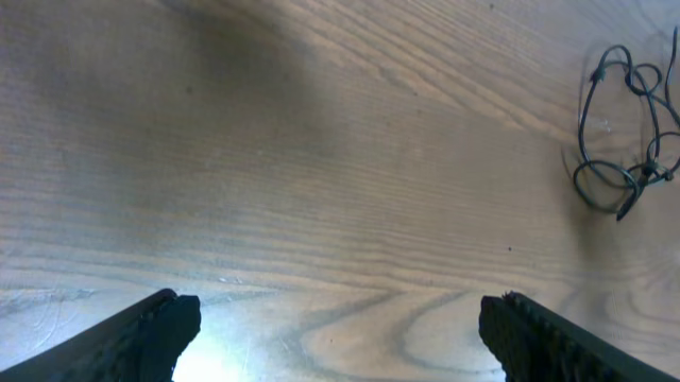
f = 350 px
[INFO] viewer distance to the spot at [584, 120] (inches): 17.7
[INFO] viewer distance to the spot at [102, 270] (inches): 7.8
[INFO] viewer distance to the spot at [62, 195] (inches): 7.5
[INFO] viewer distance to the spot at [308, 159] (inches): 10.4
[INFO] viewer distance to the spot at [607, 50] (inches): 19.3
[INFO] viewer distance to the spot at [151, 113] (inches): 8.5
